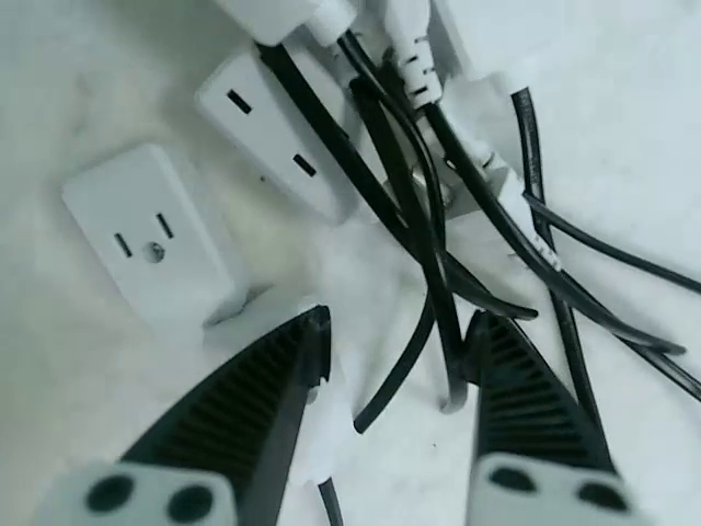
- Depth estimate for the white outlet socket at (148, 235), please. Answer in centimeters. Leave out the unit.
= 12.7
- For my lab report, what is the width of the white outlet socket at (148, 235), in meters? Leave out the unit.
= 0.032
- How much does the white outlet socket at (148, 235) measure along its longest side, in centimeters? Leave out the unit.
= 5.0
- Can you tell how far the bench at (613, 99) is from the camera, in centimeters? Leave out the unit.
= 14.5
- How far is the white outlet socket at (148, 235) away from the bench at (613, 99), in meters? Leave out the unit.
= 0.136
